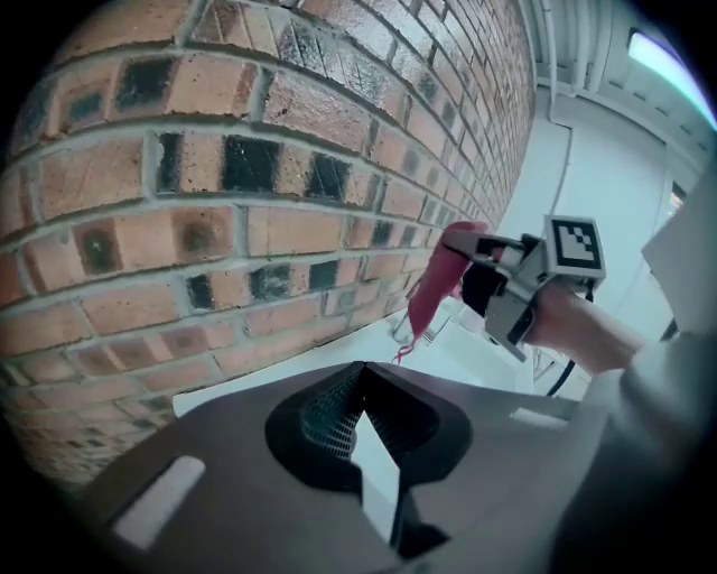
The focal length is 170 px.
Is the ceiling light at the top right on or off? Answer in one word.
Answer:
On
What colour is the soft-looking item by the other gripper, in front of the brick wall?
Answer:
Pinkish red
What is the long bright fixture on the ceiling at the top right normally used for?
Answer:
Lighting the room
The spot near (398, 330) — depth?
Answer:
0.433 m
